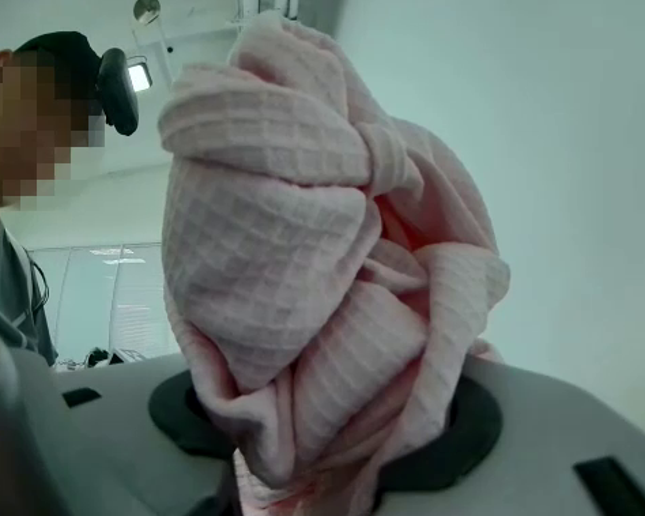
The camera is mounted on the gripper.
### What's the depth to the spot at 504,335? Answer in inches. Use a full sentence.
The depth of the spot at 504,335 is 11.0 inches.

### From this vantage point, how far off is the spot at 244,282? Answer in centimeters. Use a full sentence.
The estimated depth of the spot at 244,282 from the camera is 6.4 centimeters.

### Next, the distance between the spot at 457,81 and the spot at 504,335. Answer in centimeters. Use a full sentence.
The spot at 457,81 and the spot at 504,335 sit about 47.1 centimeters from each other.

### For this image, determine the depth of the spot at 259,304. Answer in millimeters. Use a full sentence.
The distance between the lens and the spot at 259,304 is 64 millimeters.

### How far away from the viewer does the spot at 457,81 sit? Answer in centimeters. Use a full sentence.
Looking through the camera, the spot at 457,81 is about 25.8 centimeters away.

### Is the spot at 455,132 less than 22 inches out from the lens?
Yes.

